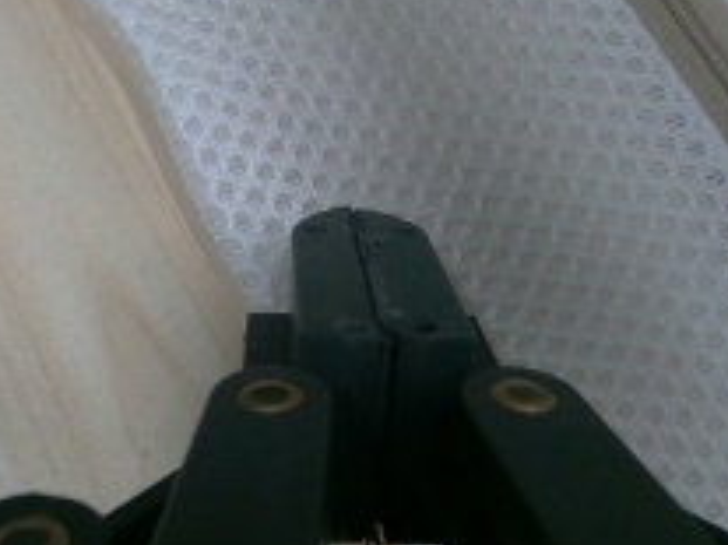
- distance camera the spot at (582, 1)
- ~12.2 cm
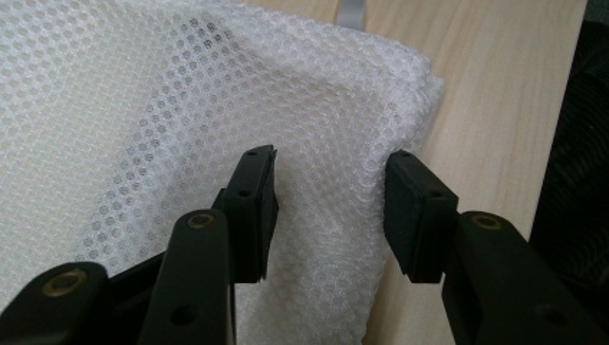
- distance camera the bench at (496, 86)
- ~12.5 cm
